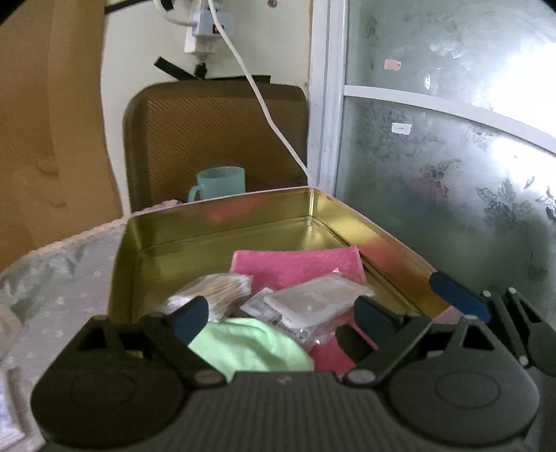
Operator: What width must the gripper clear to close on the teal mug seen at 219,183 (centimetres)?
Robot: 8.2 cm
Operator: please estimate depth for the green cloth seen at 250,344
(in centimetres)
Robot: 19.6 cm
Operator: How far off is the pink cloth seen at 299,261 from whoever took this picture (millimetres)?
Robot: 338 mm
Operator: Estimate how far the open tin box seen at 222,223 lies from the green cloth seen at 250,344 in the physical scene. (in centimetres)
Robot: 23.0 cm
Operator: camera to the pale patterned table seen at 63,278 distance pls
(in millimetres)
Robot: 290 mm
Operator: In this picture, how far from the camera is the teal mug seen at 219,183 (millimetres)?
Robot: 380 mm
